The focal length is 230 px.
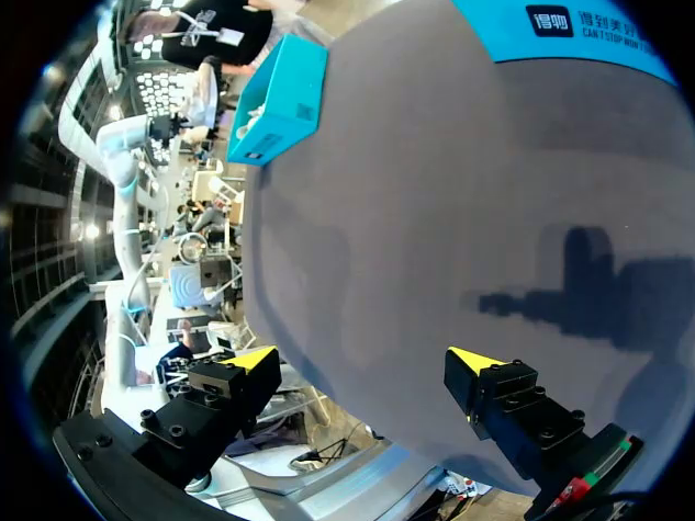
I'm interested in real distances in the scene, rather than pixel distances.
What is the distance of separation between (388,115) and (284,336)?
0.621 meters

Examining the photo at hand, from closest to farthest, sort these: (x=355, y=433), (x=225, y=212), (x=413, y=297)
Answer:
1. (x=413, y=297)
2. (x=355, y=433)
3. (x=225, y=212)

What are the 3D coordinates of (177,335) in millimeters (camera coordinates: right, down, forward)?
(-3903, 1634, 3997)

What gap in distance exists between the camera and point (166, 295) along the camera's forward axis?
13.880 ft

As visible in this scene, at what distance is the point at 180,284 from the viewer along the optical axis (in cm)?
263.4

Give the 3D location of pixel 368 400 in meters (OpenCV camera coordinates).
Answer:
(0.037, 0.272, 0.388)

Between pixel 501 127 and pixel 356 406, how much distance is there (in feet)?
1.782

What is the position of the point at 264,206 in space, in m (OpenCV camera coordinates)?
(-0.284, -0.182, 0.733)

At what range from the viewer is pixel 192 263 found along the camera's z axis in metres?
2.792

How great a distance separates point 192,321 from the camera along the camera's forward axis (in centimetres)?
428.8

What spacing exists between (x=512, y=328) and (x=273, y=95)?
0.593m

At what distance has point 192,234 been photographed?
283.6 centimetres

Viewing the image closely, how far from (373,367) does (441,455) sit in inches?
8.25

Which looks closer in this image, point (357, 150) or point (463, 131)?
point (463, 131)

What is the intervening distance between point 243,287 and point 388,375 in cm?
82.8

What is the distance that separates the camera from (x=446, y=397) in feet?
0.871

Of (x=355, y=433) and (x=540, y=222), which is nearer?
(x=540, y=222)

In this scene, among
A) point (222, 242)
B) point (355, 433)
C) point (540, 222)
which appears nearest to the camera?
point (540, 222)

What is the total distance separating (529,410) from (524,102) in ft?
1.019

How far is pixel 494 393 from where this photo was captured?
57 mm

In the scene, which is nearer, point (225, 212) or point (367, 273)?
point (367, 273)

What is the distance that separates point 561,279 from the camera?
16.2 centimetres

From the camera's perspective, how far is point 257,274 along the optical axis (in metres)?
0.799
